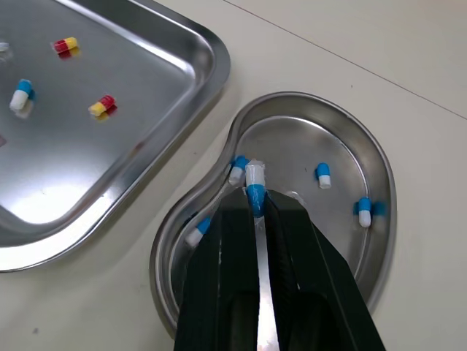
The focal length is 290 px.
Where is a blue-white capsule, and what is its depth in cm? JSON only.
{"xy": [323, 173], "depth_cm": 19.1}
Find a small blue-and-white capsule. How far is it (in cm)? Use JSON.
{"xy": [363, 202], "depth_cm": 18.2}
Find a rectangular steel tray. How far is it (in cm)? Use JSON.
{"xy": [70, 164], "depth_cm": 17.8}
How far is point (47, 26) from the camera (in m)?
0.232
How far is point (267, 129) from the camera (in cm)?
20.4
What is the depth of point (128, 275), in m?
0.151
